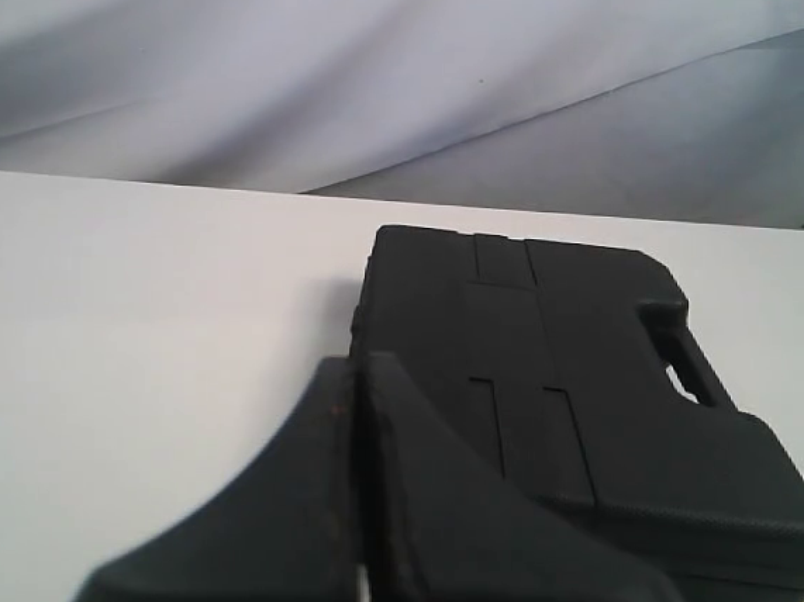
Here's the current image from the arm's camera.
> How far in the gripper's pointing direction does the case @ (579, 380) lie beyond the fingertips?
approx. 8.7 inches
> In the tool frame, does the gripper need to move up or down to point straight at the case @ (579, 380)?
down
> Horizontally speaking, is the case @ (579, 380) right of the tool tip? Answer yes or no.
yes
